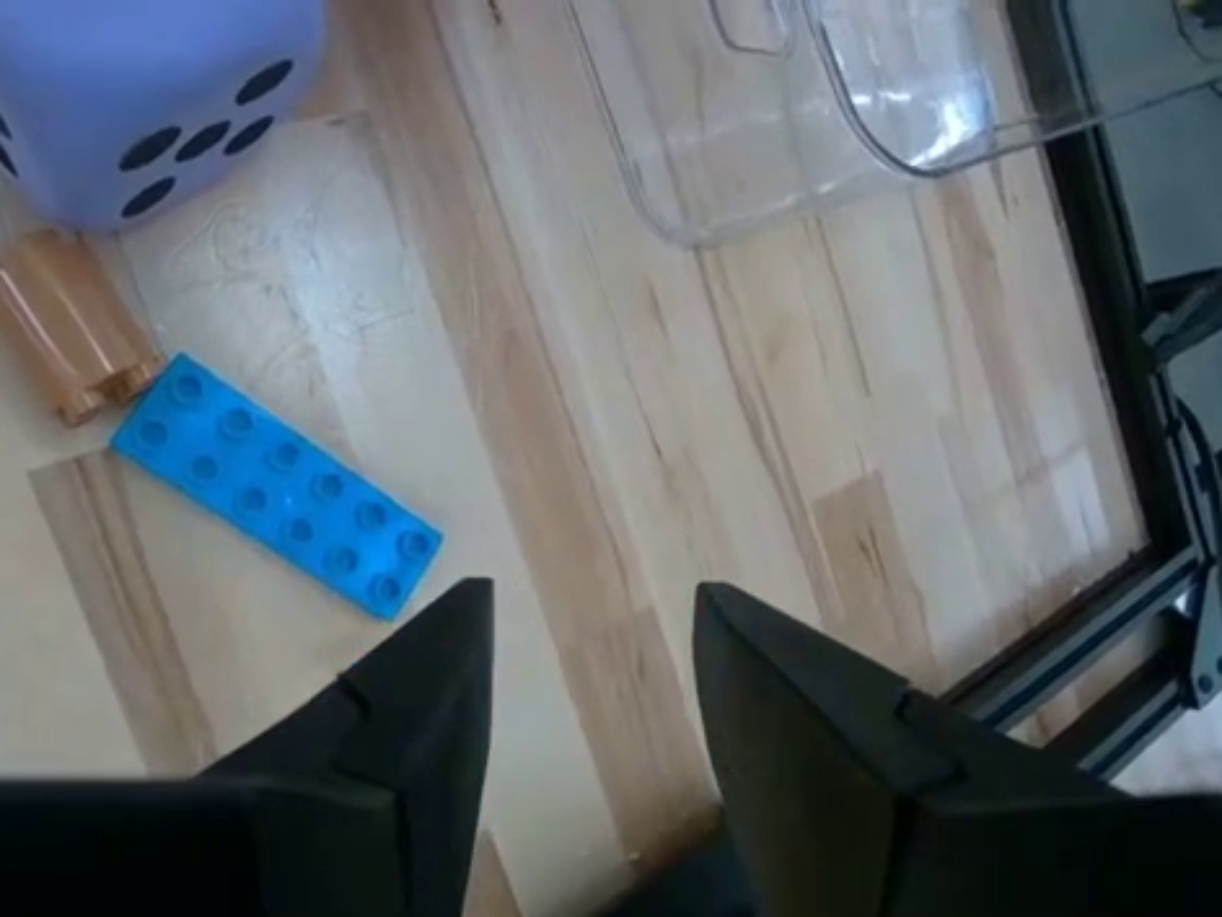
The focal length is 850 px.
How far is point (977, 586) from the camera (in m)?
0.395
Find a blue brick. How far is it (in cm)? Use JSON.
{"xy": [198, 436], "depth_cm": 23.6}
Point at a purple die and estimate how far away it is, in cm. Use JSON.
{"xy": [117, 94], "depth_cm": 17.2}
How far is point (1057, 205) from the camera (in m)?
0.440
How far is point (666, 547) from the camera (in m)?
0.319
